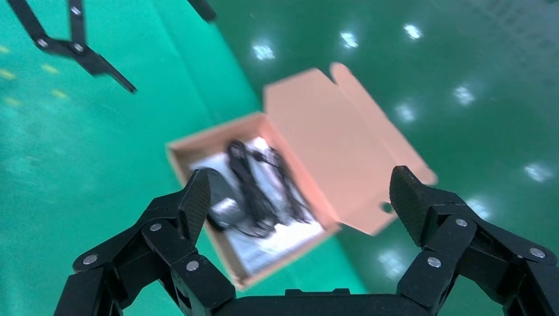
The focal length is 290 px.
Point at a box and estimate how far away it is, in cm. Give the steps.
Pixel: (325, 124)
Endpoints: (263, 93), (335, 231)
Apparent span = √((335 - 263)² + (231 - 93)²) = 156 px
Physical span ≈ 28.7 cm
Distance from the camera = focal length · physical span / apparent span = 290 · 28.7 / 156 = 53.4 cm
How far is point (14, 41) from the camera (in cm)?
52.0
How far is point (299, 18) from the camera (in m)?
0.83
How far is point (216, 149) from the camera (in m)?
0.52
